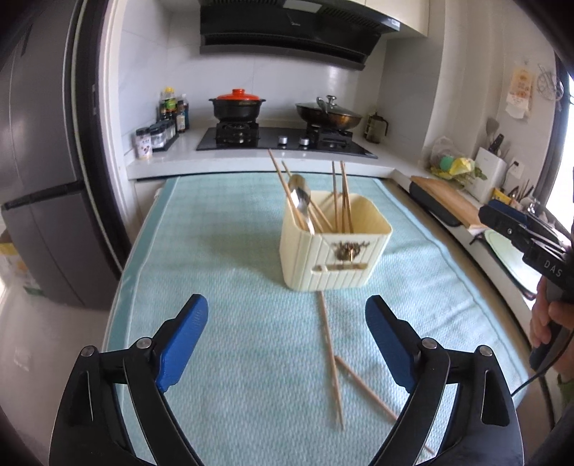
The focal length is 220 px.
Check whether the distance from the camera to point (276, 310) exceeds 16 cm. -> Yep
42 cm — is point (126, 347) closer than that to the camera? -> Yep
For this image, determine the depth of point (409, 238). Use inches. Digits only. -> 20.9
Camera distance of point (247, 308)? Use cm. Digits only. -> 33.2
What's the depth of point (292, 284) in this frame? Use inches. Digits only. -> 14.1
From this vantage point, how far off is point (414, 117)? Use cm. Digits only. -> 86.7
